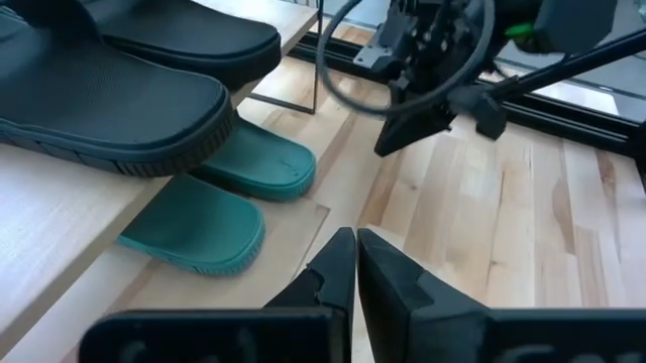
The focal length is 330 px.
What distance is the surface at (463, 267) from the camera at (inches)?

That's 13.1 in.

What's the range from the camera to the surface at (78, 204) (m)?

0.168 m, roughly.

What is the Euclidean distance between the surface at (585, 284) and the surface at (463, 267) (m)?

About 0.126 m, straight-line.

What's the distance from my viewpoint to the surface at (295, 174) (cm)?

I'd estimate 36.1 cm.

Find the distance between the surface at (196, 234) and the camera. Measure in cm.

Roughly 29.7 cm.

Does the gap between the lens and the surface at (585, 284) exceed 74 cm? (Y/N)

N

